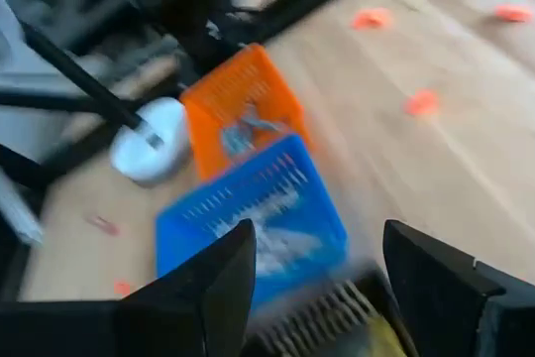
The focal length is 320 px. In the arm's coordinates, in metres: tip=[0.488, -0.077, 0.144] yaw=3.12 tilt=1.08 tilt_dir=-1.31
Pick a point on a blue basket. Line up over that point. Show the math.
Blue basket: pixel (278, 172)
Spot straight below the gripper: (415, 325)
Gap right in the picture ≈ -0.083 m
Gap up in the picture ≈ 0.129 m
Picture right, in the arm's axes = (cos(yaw), sin(yaw)) = (cos(3.12), sin(3.12)) = (-1.000, 0.022)
Picture up, in the arm's axes = (-sin(yaw), cos(yaw)) = (-0.022, -1.000)
Move = gap right × picture right + gap up × picture up = -0.083 × (-1.000, 0.022) + 0.129 × (-0.022, -1.000) = (0.080, -0.131) m
Target = tip + move = (0.488, -0.077) + (0.080, -0.131) = (0.568, -0.208) m
Length of the move = √(0.080² + (-0.131)²) = 0.153 m
Lined up already (within 0.02 m)? 0.153 ≥ 0.02, so no
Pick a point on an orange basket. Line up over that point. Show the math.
Orange basket: pixel (245, 82)
Spot straight below the gripper: (415, 325)
Gap right in the picture ≈ -0.129 m
Gap up in the picture ≈ 0.277 m
Picture right, in the arm's axes = (cos(yaw), sin(yaw)) = (cos(3.12), sin(3.12)) = (-1.000, 0.022)
Picture up, in the arm's axes = (-sin(yaw), cos(yaw)) = (-0.022, -1.000)
Move = gap right × picture right + gap up × picture up = -0.129 × (-1.000, 0.022) + 0.277 × (-0.022, -1.000) = (0.123, -0.280) m
Target = tip + move = (0.488, -0.077) + (0.123, -0.280) = (0.611, -0.357) m
Length of the move = √(0.123² + (-0.280)²) = 0.306 m
Lined up already (within 0.02 m)? 0.306 ≥ 0.02, so no
